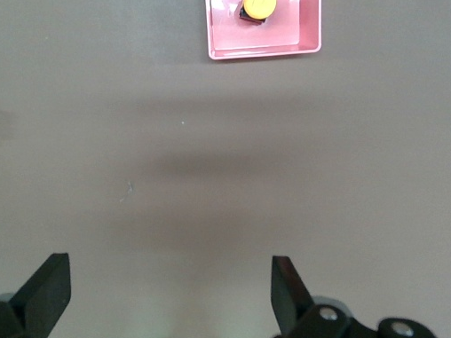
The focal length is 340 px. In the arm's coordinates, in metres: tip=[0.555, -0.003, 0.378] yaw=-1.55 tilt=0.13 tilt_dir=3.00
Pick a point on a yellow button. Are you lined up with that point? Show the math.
Yellow button: pixel (260, 0)
Where the gripper would land: (192, 119)
Error right in the image ≈ 0.085 m
Error up in the image ≈ 0.161 m
Image right, in the arm's axes = (cos(yaw), sin(yaw)) = (cos(-1.55), sin(-1.55)) = (0.021, -1.000)
Image up, in the arm's axes = (-sin(yaw), cos(yaw)) = (1.000, 0.021)
Move = error right × image right + error up × image up = 0.085 × (0.021, -1.000) + 0.161 × (1.000, 0.021) = (0.163, -0.082) m
Target = tip + move = (0.555, -0.003) + (0.163, -0.082) = (0.718, -0.085) m
Length of the move = √(0.163² + (-0.082)²) = 0.182 m
Lined up (within 0.02 m)? 0.182 ≥ 0.02, so no
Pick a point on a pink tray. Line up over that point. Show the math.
Pink tray: pixel (289, 31)
Where the gripper would land: (192, 119)
Error right in the image ≈ 0.144 m
Error up in the image ≈ 0.131 m
Image right, in the arm's axes = (cos(yaw), sin(yaw)) = (cos(-1.55), sin(-1.55)) = (0.021, -1.000)
Image up, in the arm's axes = (-sin(yaw), cos(yaw)) = (1.000, 0.021)
Move = error right × image right + error up × image up = 0.144 × (0.021, -1.000) + 0.131 × (1.000, 0.021) = (0.134, -0.141) m
Target = tip + move = (0.555, -0.003) + (0.134, -0.141) = (0.689, -0.144) m
Length of the move = √(0.134² + (-0.141)²) = 0.195 m
Lined up to begin with (within 0.02 m)? 0.195 ≥ 0.02, so no
